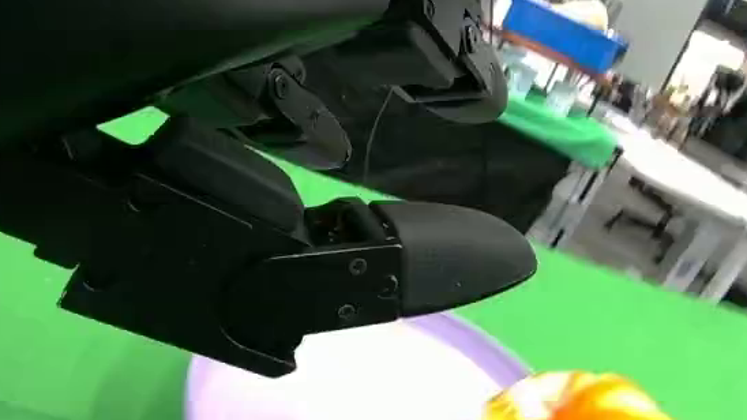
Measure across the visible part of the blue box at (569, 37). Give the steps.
Actual span ≈ 23.0 cm
Edge pixels: (509, 9), (615, 59)
Apparent span = √((615 - 509)² + (59 - 9)²) = 117 px
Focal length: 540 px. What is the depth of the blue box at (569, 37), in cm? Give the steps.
Distance = focal length · actual span / apparent span = 540 · 23.0 / 117 = 106.2 cm
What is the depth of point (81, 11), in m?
0.056
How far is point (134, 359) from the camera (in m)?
0.233
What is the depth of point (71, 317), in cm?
24.1
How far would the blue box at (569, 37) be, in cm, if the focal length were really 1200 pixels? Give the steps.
Distance = focal length · actual span / apparent span = 1200 · 23.0 / 117 = 235.9 cm
